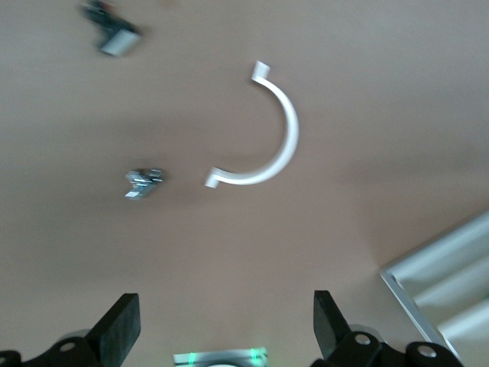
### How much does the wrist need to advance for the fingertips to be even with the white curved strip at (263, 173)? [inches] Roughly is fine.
12 in

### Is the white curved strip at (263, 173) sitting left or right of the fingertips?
right

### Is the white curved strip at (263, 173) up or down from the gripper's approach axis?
up

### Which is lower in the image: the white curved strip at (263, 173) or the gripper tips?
the gripper tips

